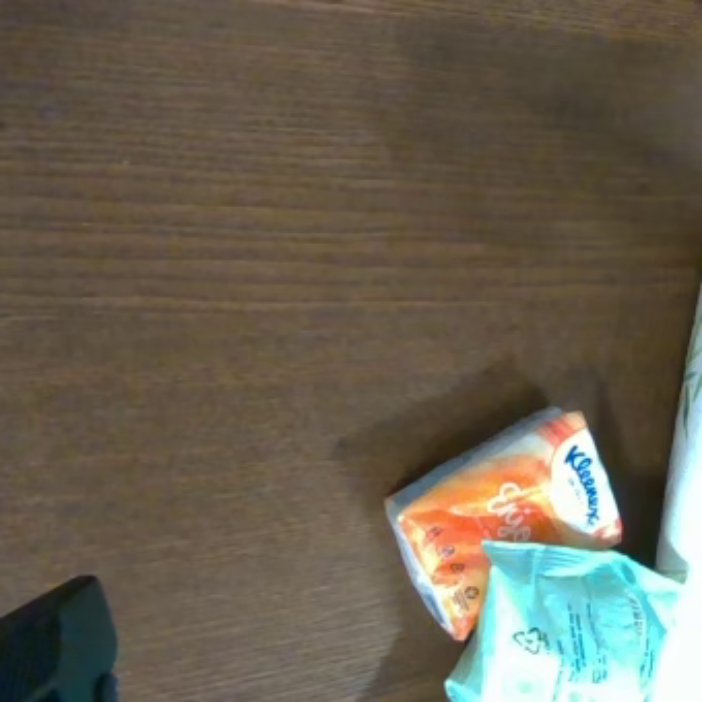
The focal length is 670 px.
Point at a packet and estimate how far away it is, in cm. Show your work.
Pixel: (521, 492)
Edges: (411, 577), (599, 461)
Size in pixels = sqrt((599 - 411)**2 + (577 - 461)**2) = 221 px
Physical size ~ 7.6 cm
Distance = focal length * physical size / size in pixels = 670 * 7.6 / 221 = 23.0 cm
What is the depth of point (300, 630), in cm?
23.1
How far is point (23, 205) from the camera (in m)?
0.204
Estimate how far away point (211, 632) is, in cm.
22.2
